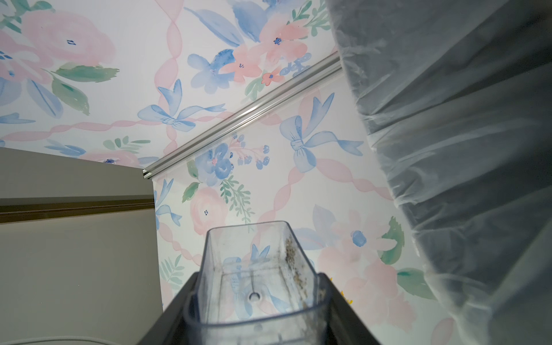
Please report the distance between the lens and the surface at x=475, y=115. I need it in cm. 12.9 cm.
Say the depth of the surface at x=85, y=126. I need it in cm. 43.5 cm.
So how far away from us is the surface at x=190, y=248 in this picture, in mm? 594 mm.
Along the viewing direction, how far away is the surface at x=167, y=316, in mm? 67 mm.
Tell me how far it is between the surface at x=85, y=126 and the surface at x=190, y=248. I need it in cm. 39.3 cm.
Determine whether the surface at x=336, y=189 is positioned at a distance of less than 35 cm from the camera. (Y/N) N.
